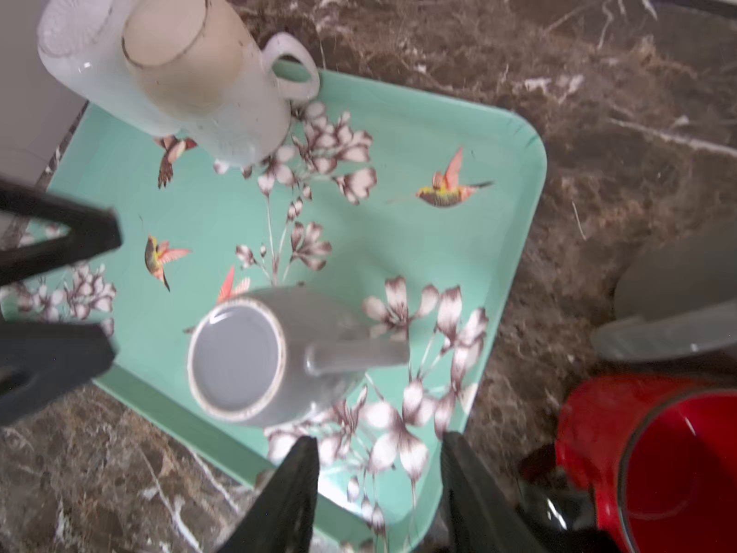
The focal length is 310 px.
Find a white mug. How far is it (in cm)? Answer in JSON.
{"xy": [80, 26], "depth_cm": 23.4}
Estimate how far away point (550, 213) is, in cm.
23.0
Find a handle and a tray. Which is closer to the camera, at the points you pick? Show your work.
Handle: at (722, 325), depth ≈ 11.3 cm
Tray: at (452, 250), depth ≈ 23.6 cm
Comparison: 11.3 < 23.6
Closer to the camera: handle
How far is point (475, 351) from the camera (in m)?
0.212
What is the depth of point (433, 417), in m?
0.217
